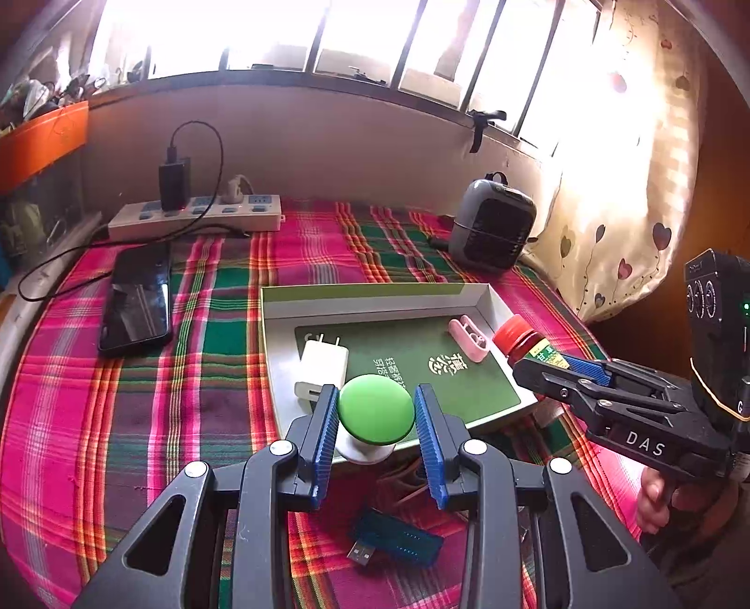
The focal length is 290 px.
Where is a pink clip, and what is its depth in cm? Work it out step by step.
Position in the image: (467, 337)
Edge pixels: (451, 319), (486, 356)
Size in pixels = sqrt((486 - 451)**2 + (356 - 319)**2) = 51 px
Real size ~ 4.9 cm
Depth = focal length * real size / size in pixels = 290 * 4.9 / 51 = 27.9 cm
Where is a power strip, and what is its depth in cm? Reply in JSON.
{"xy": [164, 226], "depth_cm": 28.4}
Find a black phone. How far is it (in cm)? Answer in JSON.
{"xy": [136, 295], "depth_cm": 20.4}
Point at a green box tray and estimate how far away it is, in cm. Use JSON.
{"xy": [375, 293], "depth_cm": 26.3}
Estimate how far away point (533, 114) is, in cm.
43.4
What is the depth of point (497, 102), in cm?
41.4
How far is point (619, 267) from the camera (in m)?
0.478
